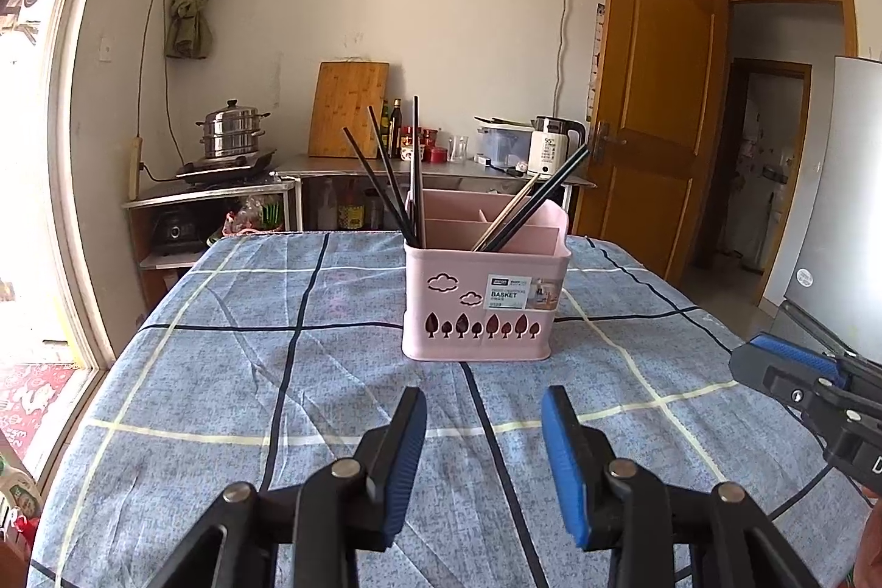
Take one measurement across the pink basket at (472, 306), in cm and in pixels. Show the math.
True span: about 16.9 cm
Edges: (485, 360), (489, 193)
Apparent span = sqrt((489 - 485)^2 + (360 - 193)^2) = 167 px
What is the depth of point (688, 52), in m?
1.278
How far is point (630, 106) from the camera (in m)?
1.361
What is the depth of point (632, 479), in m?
0.072
